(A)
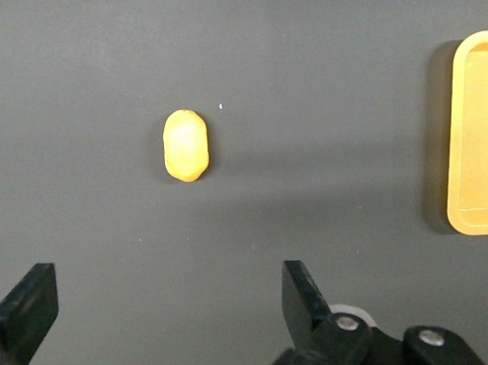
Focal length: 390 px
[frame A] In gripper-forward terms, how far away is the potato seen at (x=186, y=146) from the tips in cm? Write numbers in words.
Thirty-two centimetres
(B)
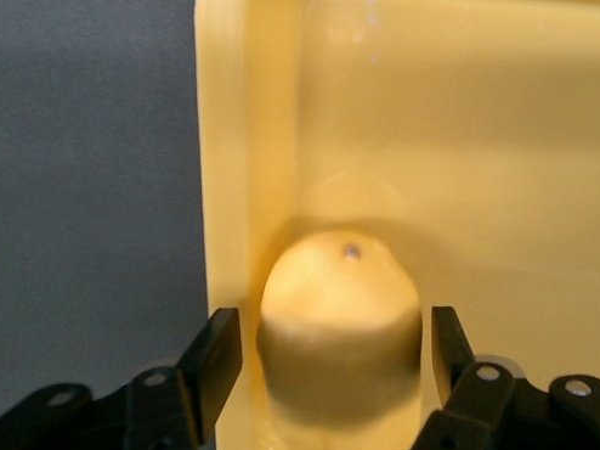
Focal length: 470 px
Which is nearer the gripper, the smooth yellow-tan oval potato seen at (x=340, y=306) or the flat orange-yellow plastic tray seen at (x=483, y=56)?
The smooth yellow-tan oval potato
